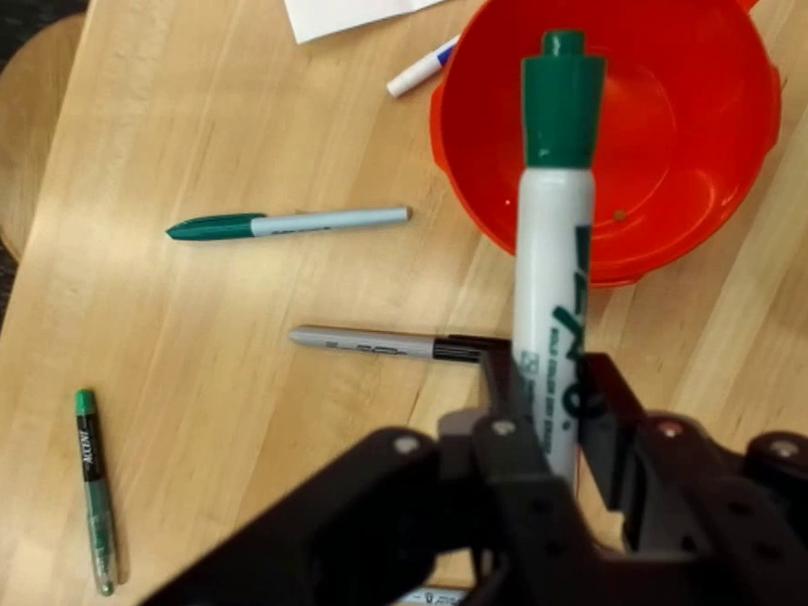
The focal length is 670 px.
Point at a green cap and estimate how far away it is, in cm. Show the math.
Location: (561, 73)
Opposite edges: (523, 97), (600, 100)
Size in the image = √((600 − 523)² + (100 − 97)²) = 77 px
Physical size ≈ 1.7 cm
Depth = focal length × physical size / size in the image = 670 × 1.7 / 77 = 14.8 cm
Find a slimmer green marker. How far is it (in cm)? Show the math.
Location: (101, 532)
Opposite edges: (85, 389), (108, 594)
Size in the image = √((108 − 85)² + (594 − 389)²) = 206 px
Physical size ≈ 13.2 cm
Depth = focal length × physical size / size in the image = 670 × 13.2 / 206 = 42.9 cm
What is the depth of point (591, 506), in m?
0.382
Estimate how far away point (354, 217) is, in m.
0.368
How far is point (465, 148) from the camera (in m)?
0.311
